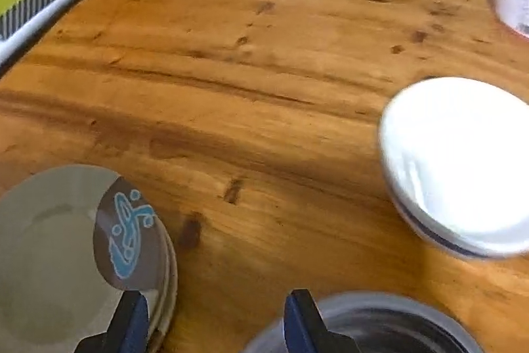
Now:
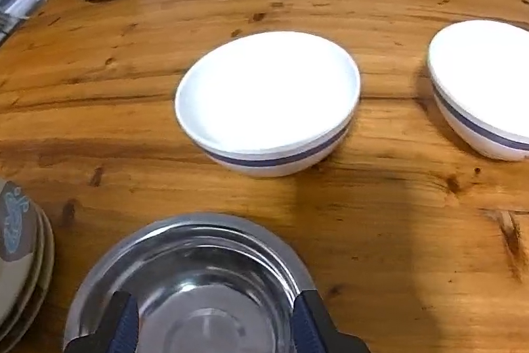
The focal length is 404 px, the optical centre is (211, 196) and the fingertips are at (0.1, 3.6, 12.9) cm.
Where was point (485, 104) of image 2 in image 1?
out of view
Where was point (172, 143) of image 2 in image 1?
[329, 172]
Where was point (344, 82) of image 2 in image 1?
out of view
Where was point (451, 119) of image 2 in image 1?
out of view
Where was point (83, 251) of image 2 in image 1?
[210, 288]
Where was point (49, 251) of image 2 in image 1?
[173, 284]
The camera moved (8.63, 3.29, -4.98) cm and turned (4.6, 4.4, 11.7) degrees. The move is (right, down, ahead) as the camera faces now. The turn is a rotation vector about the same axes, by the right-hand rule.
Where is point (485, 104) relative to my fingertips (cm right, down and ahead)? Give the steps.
Match in image 1: out of view, so can't triangulate
Depth by eye ≈ 22.7 cm
Right of the camera ≈ 18.8 cm
Down from the camera ≈ -6.3 cm
Offset = (right, down, depth) − fingertips = (18.8, -6.3, 22.7) − (0.1, 3.6, 12.9) = (18.7, -9.9, 9.8) cm
Between the fingers? no
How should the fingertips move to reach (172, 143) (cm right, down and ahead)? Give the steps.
Match in image 1: (329, 172)
Lens distortion: small
With the camera's turn undone = (329, 172) rotated by (-4.6, -4.4, -11.7) degrees = (292, 185)
Shift in x = 292 − 172 = 120 px
Pixels from centre = 292 − 211 = 81 px
Depth = (focal length × move right − pixels from centre × move ahead) / shift = (404 × 8.63 − 81 × (-4.98)) / 120 = (3486.52 − (-403.38)) / 120 = 3889.9 / 120 = 32.4 cm
Right of the camera = (x − centre x) × depth / focal length = (172 − 211) × 32.4 / 404 = -3.1 cm
Down from the camera = (y − centre y) × depth / focal length = (143 − 196) × 32.4 / 404 = -4.3 cm
Offset = (right, down, depth) − fingertips = (-3.1, -4.3, 32.4) − (0.1, 3.6, 12.9) = (-3.2, -7.9, 19.5) cm
Between the fingers? no
